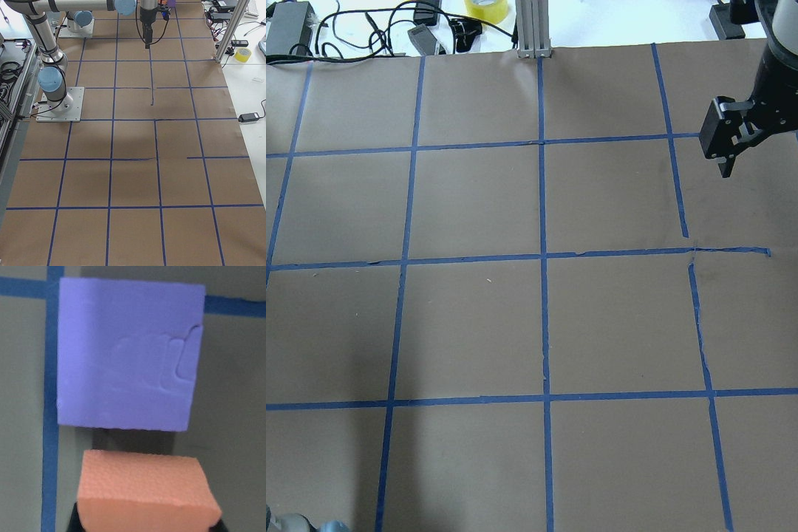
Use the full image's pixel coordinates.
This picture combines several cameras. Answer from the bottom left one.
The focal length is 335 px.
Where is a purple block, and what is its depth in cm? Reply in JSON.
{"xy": [128, 355], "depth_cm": 14.3}
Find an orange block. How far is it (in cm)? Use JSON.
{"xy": [146, 517], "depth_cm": 13.5}
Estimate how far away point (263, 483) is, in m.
0.223
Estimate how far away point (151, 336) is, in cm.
14.1
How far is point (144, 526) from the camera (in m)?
0.136
